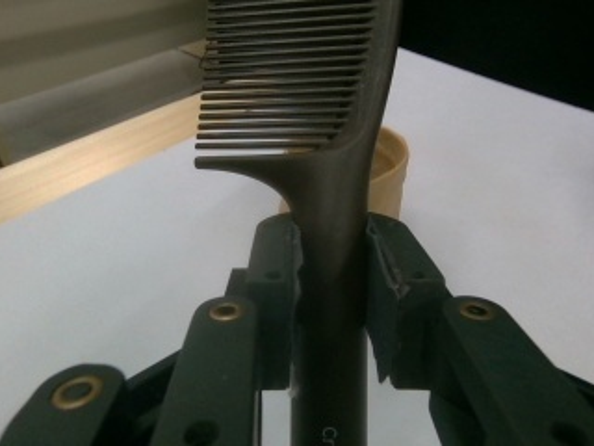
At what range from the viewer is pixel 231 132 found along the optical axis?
8.7 centimetres

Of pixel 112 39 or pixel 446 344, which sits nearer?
pixel 446 344

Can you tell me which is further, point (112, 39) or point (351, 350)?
point (112, 39)

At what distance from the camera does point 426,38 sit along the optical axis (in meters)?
0.776

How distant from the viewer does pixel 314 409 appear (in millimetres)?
85

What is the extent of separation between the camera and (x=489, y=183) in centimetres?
35.9

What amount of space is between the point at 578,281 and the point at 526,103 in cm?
28.5

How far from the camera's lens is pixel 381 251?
8.8cm

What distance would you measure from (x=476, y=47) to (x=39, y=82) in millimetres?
1270

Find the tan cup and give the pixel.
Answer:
(392, 168)

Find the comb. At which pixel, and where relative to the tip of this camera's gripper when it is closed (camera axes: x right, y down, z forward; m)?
(305,91), offset (-0.006, -0.035, -0.028)

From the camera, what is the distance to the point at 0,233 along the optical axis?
0.884ft

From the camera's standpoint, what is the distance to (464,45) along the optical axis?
73.0 centimetres

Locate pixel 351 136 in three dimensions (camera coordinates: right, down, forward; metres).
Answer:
(0.011, -0.018, 0.084)

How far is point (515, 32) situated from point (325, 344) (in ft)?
2.482

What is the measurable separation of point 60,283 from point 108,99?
168.7cm

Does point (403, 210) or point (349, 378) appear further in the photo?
point (403, 210)

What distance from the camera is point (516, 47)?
0.672 metres

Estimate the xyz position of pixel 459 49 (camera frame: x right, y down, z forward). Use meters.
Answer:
(0.297, -0.318, 0.740)
